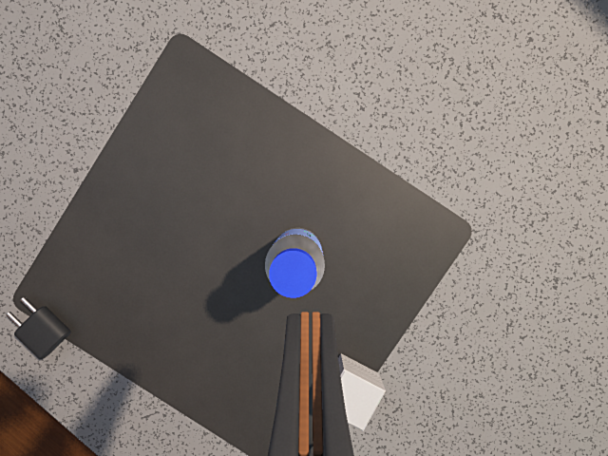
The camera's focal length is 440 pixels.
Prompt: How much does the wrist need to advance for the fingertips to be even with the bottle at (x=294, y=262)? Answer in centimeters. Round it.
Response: ~12 cm

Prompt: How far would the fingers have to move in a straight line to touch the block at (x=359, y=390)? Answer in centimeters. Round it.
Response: ~26 cm

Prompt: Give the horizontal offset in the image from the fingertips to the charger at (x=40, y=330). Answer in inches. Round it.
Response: 9 in left

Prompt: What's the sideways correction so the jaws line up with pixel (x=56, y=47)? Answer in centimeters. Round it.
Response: 22 cm left

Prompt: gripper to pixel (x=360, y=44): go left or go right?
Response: right

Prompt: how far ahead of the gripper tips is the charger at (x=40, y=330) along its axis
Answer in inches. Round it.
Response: ~7 in

